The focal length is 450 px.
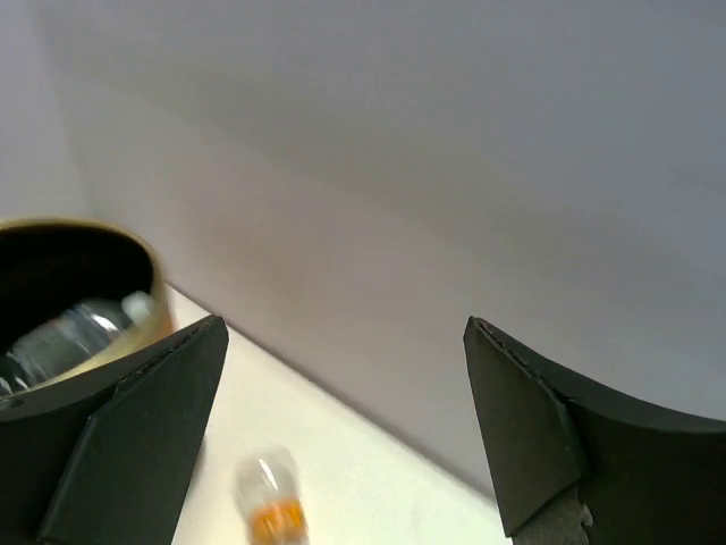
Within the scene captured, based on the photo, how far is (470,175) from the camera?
0.360 metres

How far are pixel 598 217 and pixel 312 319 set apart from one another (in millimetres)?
363

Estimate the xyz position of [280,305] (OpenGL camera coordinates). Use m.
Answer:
(-0.112, -0.036, -0.603)

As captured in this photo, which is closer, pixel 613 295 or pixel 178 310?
pixel 613 295

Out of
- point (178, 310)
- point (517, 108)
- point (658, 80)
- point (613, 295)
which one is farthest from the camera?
point (178, 310)

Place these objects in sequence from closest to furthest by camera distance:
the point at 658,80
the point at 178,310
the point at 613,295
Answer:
the point at 658,80 < the point at 613,295 < the point at 178,310

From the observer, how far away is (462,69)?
32.3cm

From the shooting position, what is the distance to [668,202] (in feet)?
0.962

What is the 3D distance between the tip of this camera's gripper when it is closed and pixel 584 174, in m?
0.248

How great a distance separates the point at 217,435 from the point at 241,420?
0.034m

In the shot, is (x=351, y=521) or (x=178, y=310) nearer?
(x=351, y=521)

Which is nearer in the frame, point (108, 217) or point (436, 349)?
point (436, 349)

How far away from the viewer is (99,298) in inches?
18.40

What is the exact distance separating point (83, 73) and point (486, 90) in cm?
54.1

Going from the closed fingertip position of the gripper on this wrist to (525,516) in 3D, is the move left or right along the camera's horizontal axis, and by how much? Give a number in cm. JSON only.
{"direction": "right", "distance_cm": 4.2}

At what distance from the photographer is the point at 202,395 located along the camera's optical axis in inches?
5.10

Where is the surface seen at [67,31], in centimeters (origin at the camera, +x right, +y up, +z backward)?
(-36.9, 30.9, -54.8)

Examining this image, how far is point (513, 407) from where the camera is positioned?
105 mm

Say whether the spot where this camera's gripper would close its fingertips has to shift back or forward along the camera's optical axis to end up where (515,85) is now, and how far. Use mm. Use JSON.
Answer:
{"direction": "forward", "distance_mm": 159}

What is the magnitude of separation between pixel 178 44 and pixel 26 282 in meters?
0.289

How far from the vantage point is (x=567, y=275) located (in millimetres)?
358

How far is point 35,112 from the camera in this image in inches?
24.99

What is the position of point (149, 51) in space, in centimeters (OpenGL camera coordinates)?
(-23.8, 25.3, -48.8)

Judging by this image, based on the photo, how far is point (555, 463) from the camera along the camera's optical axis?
8.2cm

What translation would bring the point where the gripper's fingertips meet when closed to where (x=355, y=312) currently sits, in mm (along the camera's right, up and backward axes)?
(-3, -23, -376)

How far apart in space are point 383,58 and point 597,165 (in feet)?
0.590

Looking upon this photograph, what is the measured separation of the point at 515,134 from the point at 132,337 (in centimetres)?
32.7
